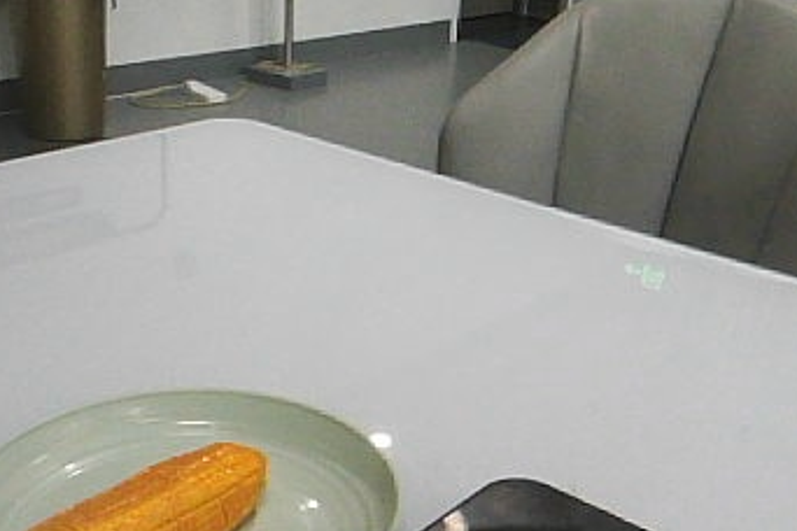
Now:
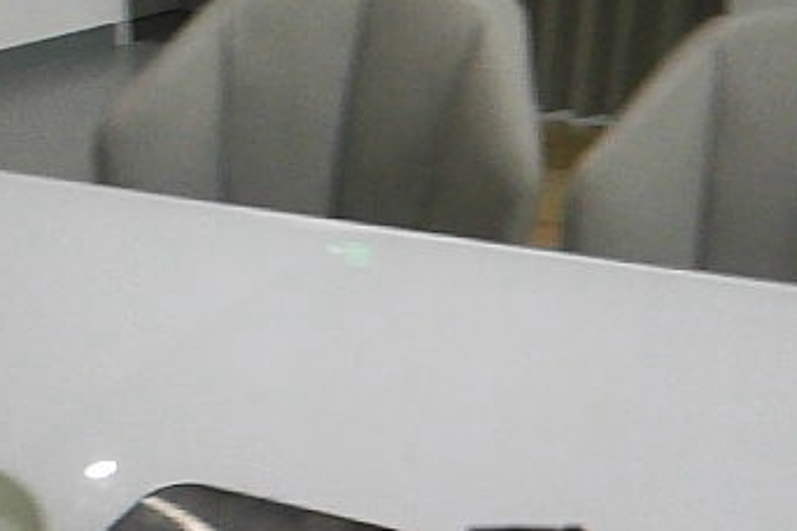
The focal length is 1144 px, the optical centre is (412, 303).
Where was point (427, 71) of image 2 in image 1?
[782, 102]
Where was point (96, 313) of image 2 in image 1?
[437, 297]
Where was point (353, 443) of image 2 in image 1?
[682, 468]
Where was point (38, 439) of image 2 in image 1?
[381, 406]
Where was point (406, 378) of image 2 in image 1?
[739, 412]
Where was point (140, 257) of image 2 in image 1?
[479, 250]
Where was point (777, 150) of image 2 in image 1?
out of view
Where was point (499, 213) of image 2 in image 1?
out of view
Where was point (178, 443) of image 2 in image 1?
[509, 435]
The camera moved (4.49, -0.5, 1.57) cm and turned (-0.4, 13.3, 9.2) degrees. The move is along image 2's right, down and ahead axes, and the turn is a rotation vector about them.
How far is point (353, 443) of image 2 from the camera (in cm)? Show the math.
Same point in image 1: (682, 468)
Lens distortion: small
Without the rotation = (682, 468) rotated by (0.4, -13.3, -9.2) degrees = (434, 432)
Disparity in x = 434 - 353 = 81 px
Pixels from centre = 434 - 412 = 22 px
Depth = (focal length * move right - pixels from centre * move ahead) / disparity = (1144 * 4.49 - 22 * 1.57) / 81 = (5136.56 - 34.54) / 81 = 5102.02 / 81 = 63.0 cm
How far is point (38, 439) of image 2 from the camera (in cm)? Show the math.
Same point in image 1: (381, 406)
Lens distortion: small
Without the rotation = (381, 406) rotated by (0.4, -13.3, -9.2) degrees = (127, 427)
Disparity in x = 127 - 38 = 89 px
Pixels from centre = 127 - 412 = -285 px
Depth = (focal length * move right - pixels from centre * move ahead) / disparity = (1144 * 4.49 - (-285) * 1.57) / 89 = (5136.56 - (-447.45)) / 89 = 5584.01 / 89 = 62.7 cm
